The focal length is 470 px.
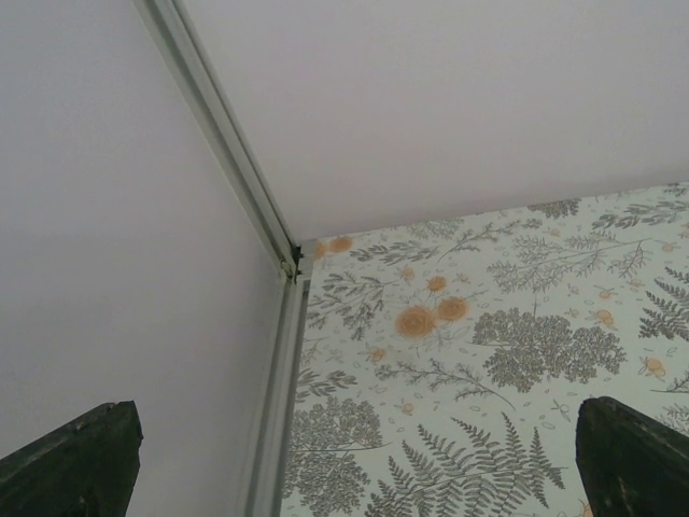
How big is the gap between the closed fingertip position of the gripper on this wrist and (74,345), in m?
0.256

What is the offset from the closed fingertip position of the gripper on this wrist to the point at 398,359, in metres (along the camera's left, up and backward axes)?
(-0.051, -0.064, -0.362)

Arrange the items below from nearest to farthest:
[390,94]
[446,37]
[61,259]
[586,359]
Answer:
[61,259] < [586,359] < [446,37] < [390,94]

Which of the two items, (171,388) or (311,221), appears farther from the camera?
(311,221)

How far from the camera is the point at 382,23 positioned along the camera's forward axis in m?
0.432

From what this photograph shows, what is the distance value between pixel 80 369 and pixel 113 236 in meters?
0.096

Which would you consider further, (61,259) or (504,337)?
(504,337)

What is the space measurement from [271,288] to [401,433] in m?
0.272

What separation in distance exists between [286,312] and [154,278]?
229 mm

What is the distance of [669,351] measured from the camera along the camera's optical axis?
39.3 cm

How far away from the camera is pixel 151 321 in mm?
363

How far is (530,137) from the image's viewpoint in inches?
19.98

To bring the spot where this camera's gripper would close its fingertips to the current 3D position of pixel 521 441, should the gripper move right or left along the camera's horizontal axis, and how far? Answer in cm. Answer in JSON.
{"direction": "right", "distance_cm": 14.1}

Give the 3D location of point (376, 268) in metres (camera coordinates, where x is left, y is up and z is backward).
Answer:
(-0.037, -0.012, -0.549)

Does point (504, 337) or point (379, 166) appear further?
point (379, 166)

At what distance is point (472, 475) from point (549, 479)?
0.057 meters

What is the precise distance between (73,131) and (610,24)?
0.453m

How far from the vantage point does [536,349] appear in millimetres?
425

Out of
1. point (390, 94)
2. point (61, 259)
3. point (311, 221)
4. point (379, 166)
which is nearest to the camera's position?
point (61, 259)

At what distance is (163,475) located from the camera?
0.348 meters

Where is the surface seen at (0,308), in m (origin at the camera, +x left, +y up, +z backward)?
(0.180, -0.026, -0.242)

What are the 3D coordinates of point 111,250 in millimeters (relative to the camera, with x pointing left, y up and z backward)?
(166, 6, -330)

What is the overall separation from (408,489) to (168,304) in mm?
248

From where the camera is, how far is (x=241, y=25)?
438mm

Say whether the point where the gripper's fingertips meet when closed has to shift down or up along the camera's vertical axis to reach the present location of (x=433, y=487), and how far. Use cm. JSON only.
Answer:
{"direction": "down", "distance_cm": 14.7}

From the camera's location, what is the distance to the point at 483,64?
0.454m

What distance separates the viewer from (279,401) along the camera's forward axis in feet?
1.558
